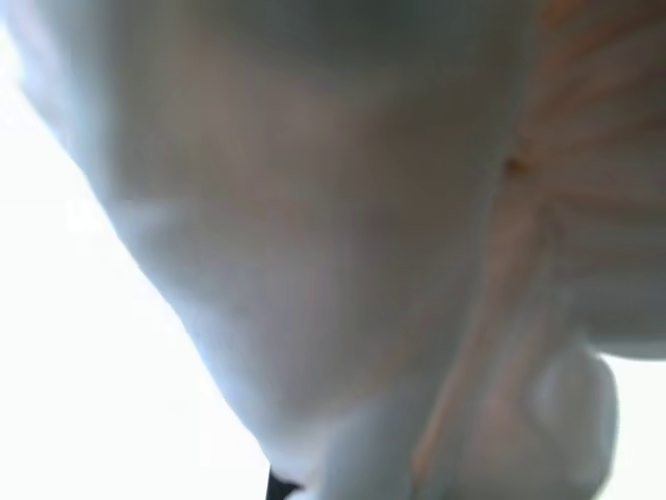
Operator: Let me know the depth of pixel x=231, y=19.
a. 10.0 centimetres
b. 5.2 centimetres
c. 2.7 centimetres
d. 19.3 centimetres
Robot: a
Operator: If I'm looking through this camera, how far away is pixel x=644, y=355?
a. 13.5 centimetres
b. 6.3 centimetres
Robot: a
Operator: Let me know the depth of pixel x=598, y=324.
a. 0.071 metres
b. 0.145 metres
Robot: b
